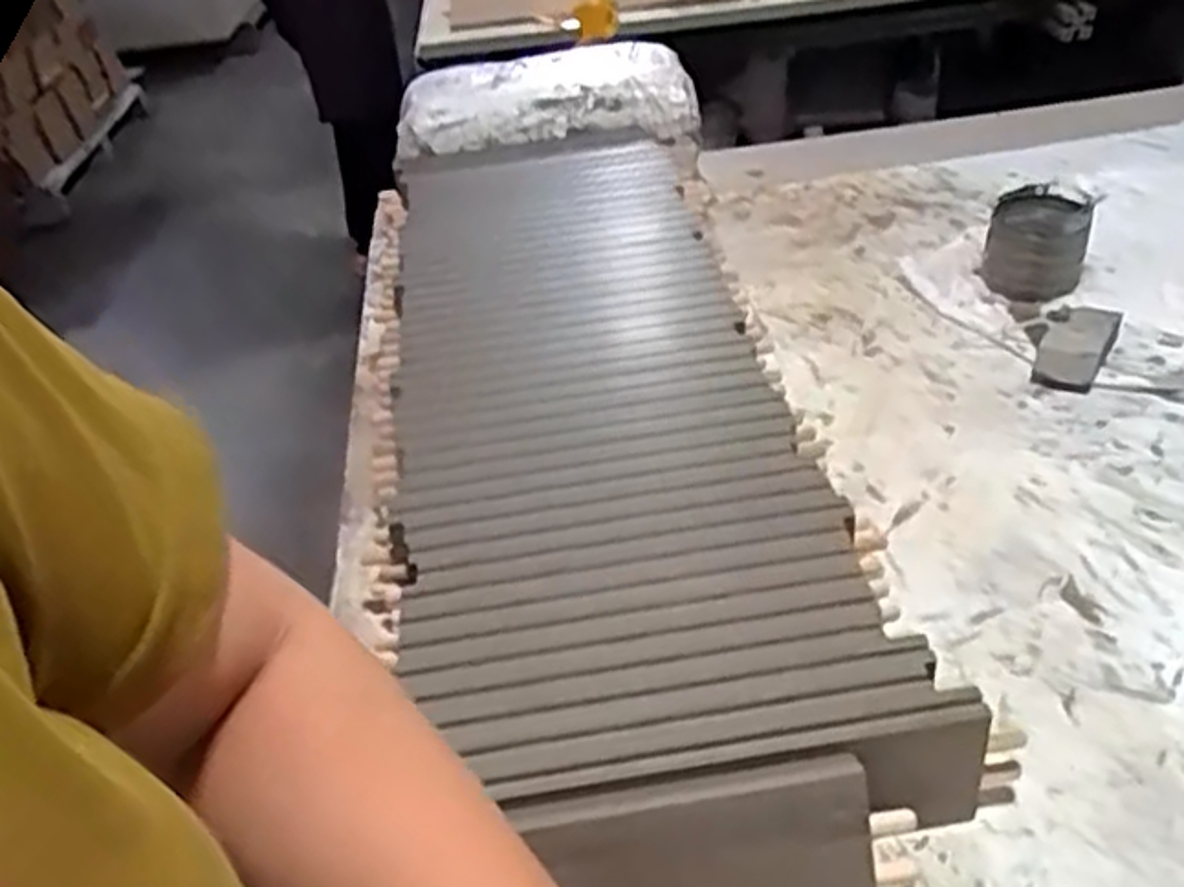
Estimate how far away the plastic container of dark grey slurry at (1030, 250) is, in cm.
77.4
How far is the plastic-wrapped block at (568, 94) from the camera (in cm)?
101.4
